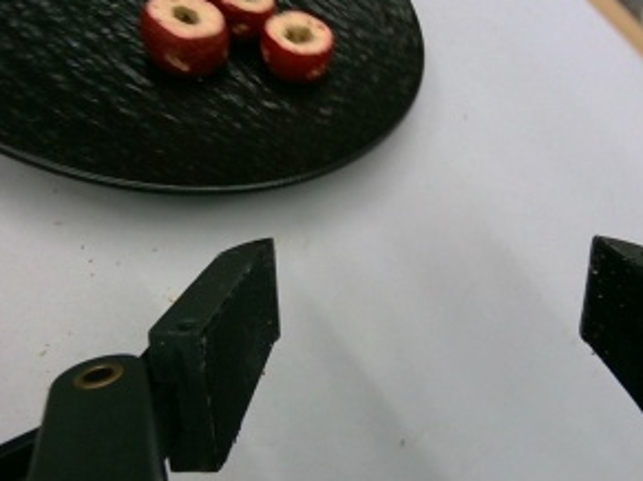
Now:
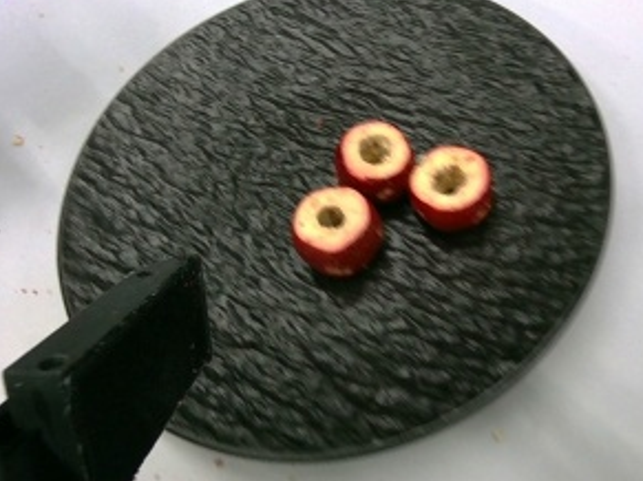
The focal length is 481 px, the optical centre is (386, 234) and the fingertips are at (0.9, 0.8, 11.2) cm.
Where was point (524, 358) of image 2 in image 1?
[313, 171]
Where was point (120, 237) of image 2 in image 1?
out of view
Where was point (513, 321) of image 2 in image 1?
[314, 147]
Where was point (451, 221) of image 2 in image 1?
[290, 65]
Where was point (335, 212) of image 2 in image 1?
[190, 14]
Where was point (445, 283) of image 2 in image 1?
[265, 113]
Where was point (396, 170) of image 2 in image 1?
[257, 10]
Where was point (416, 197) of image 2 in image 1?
[267, 35]
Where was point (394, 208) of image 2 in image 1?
[241, 51]
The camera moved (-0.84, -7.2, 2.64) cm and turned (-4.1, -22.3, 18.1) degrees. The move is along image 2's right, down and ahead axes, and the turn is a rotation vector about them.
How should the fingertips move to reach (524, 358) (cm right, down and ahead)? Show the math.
Same point in image 1: (313, 171)
Lens distortion: small
With the camera's turn undone = (313, 171) rotated by (4.1, 22.3, -18.1) degrees = (478, 131)
Parallax in y = 131 − 358 = -227 px
Pixels from centre = 131 − 234 = -103 px
Depth = (focal length × move down − pixels from centre × move ahead) / parallax = (481 × (-7.2) − (-103) × 2.64) / (-227) = (-3463.2 − (-271.92)) / (-227) = -3191.28 / (-227) = 14.1 cm
Right of the camera = (x − centre x) × depth / focal length = (524 − 386) × 14.1 / 481 = 4.0 cm
Down from the camera = (y − centre y) × depth / focal length = (358 − 234) × 14.1 / 481 = 3.6 cm
From the fingertips = (right, down, depth) − fingertips = (4.0, 3.6, 14.1) − (0.9, 0.8, 11.2) = (3.1, 2.8, 2.9) cm
Between the fingers? no
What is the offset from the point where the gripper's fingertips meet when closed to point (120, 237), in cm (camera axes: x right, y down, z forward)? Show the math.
Same point in image 1: out of view, so can't triangulate
Depth by eye ≈ 18.5 cm
Right of the camera = (x − centre x) × depth / focal length = (120 − 386) × 18.5 / 481 = -10.2 cm
Down from the camera = (y − centre y) × depth / focal length = (237 − 234) × 18.5 / 481 = 0.1 cm
From the fingertips = (right, down, depth) − fingertips = (-10.2, 0.1, 18.5) − (0.9, 0.8, 11.2) = (-11.1, -0.7, 7.3) cm
Between the fingers? no
